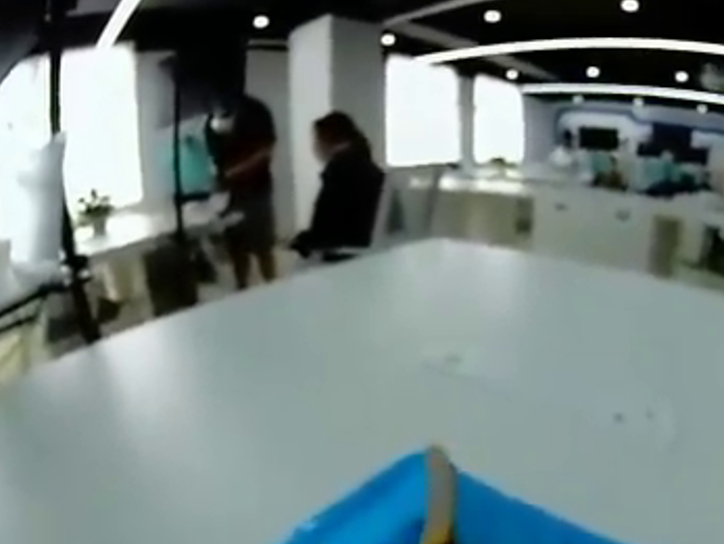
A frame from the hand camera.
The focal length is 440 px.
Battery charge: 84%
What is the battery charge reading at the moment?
84%
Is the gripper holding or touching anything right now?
I can't tell for sure, but a blue object with a thin tan and yellowish piece is visible at the bottom edge.
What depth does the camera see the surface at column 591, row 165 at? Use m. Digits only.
4.42
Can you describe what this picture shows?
A blurry view across a large pale table in a bright office-like room, with one person standing and another sitting in the background and a blue object at the bottom edge.
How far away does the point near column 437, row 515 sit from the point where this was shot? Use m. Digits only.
0.09
